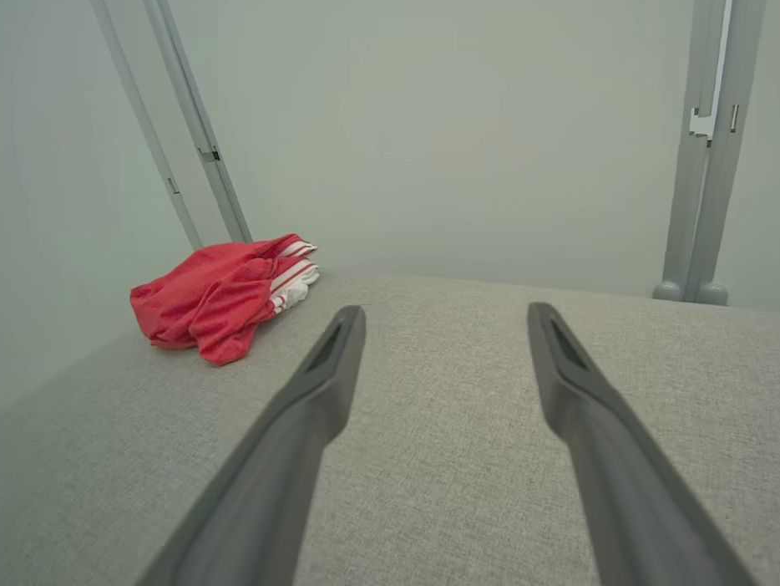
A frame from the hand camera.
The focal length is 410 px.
est. length of the garment: 21.0 centimeters
